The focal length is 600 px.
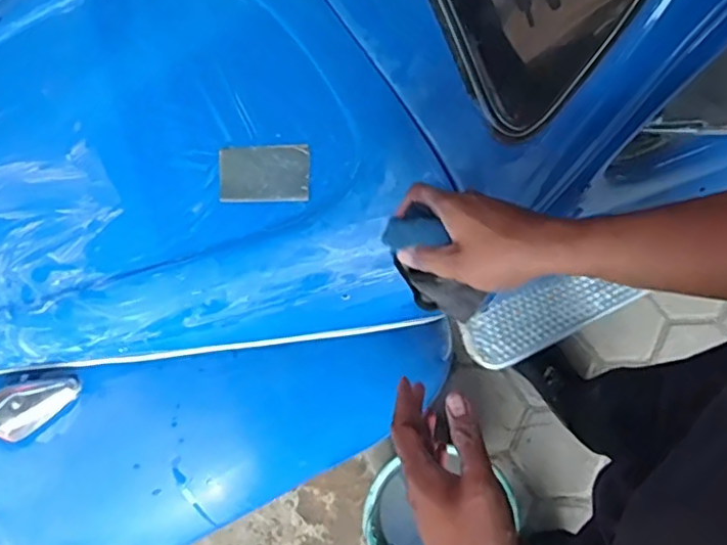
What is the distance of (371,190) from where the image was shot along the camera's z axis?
0.738 meters

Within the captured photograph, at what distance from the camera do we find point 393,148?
28.78 inches

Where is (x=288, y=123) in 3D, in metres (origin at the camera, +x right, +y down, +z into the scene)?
(-0.095, -0.192, 0.748)

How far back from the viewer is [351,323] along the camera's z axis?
953 mm

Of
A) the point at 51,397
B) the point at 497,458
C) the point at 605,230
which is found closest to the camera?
the point at 605,230

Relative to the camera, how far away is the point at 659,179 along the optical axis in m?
0.719

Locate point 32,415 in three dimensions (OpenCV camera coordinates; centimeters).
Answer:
(-47.8, 20.2, 89.4)

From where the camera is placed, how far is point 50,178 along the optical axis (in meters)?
0.802

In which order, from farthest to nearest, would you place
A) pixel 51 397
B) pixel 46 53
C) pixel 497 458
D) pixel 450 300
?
pixel 497 458
pixel 51 397
pixel 46 53
pixel 450 300

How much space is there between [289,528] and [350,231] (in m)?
1.035

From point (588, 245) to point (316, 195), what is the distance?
366 mm

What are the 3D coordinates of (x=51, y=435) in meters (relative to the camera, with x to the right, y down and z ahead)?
(-0.454, 0.232, 0.906)

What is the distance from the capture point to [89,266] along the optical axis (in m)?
0.800

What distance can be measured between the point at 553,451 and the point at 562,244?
108.0 centimetres

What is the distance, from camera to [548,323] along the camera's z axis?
1349 millimetres

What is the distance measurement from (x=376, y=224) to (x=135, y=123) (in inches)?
13.81

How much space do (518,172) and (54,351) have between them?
0.673 metres

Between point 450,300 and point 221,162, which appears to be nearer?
point 450,300

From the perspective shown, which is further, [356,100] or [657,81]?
[356,100]

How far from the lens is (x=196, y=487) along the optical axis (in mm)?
897

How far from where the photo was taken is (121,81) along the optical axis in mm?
780

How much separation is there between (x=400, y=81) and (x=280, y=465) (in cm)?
61.7

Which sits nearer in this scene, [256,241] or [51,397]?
[256,241]
